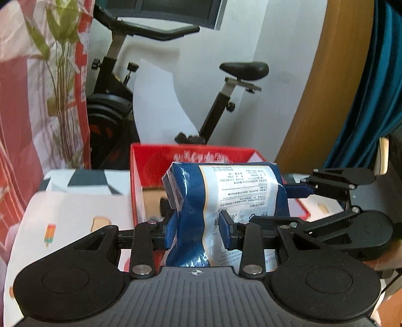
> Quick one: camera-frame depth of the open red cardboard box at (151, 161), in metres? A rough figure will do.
~0.39 metres
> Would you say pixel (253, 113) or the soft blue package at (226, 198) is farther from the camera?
pixel (253, 113)
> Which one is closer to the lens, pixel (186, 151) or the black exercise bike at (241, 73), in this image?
pixel (186, 151)
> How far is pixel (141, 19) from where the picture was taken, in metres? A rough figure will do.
~0.78 metres
